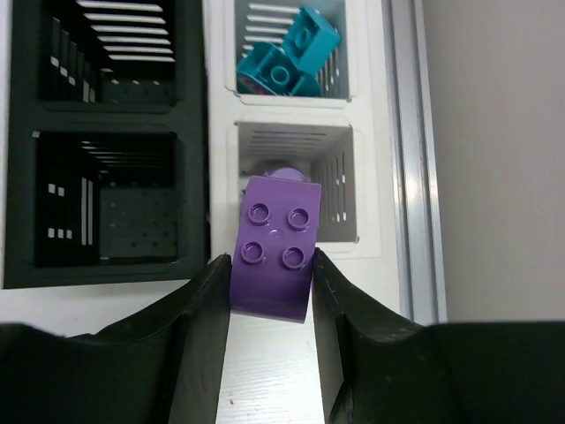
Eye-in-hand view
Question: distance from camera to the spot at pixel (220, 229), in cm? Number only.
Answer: 20.4

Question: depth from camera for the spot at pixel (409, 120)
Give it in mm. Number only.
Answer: 404

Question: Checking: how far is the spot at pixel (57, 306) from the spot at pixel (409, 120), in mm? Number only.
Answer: 405

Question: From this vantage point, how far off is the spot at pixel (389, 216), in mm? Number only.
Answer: 370

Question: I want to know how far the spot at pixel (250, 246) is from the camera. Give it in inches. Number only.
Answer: 5.4

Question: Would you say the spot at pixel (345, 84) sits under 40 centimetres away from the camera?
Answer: yes

